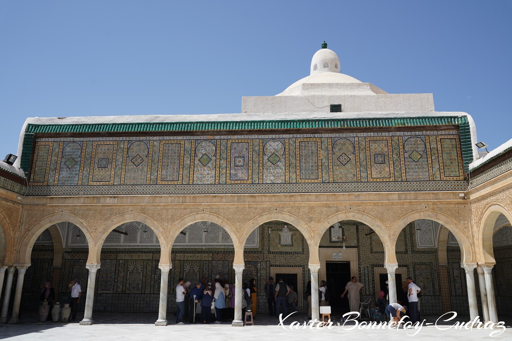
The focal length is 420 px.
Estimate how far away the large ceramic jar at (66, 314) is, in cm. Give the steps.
Opposite edges: (65, 303), (65, 322)
Real size ≈ 38.0 cm
Size in the image = 322 - 303 = 19 px
Depth = focal length * real size / size in the image = 420 * 38.0 / 19 = 840.0 cm
